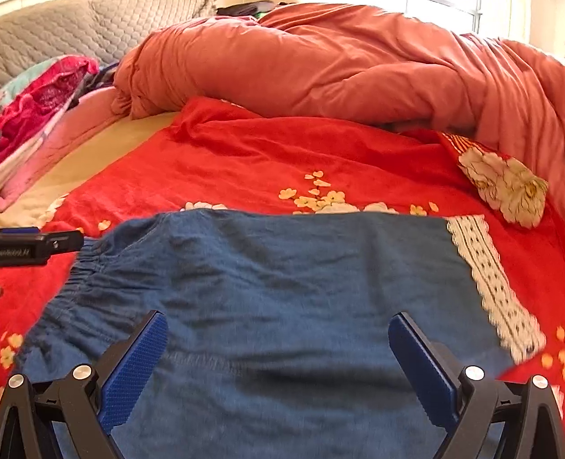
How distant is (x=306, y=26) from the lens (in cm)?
50.4

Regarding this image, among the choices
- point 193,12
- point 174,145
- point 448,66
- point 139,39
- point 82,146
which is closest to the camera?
point 448,66

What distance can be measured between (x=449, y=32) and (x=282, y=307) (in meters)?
0.624

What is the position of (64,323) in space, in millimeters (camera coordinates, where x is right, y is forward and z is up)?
(-201, 181, -85)

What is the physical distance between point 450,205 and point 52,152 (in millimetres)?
913

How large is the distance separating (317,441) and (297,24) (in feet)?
2.421

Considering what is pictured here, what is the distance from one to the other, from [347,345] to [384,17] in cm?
65.7

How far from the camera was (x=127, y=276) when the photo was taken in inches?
9.25

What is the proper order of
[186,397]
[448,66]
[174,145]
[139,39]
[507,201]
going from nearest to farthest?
[186,397] < [507,201] < [448,66] < [174,145] < [139,39]

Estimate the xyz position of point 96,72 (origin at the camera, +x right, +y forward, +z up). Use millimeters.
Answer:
(-621, 648, 536)

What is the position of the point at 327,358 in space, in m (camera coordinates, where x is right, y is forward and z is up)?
(0.032, 0.178, -0.091)

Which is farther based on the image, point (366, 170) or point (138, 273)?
point (366, 170)

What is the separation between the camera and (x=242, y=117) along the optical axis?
503 millimetres

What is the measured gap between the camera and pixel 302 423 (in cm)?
14.9

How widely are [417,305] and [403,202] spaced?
173 mm

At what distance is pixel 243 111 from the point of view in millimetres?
508

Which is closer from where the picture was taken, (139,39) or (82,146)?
(82,146)

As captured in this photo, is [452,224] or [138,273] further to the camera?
[452,224]

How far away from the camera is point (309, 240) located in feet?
0.949

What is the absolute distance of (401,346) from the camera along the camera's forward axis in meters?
0.093

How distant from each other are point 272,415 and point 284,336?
6.0 cm

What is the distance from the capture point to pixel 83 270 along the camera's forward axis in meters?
0.242

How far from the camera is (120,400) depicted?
61 millimetres
